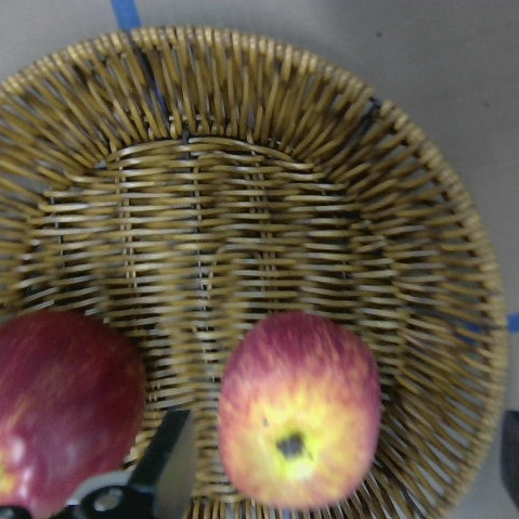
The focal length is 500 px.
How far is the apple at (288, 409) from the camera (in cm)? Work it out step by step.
Actual span ≈ 5.8 cm
Edge pixels: (218, 404), (379, 417)
Span in the image = √((379 − 218)² + (417 − 404)²) = 162 px
Depth = focal length × actual span / span in the image = 500 × 5.8 / 162 = 17.9 cm
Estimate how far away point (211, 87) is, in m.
0.196
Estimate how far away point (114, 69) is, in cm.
18.6
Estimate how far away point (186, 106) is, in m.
0.203
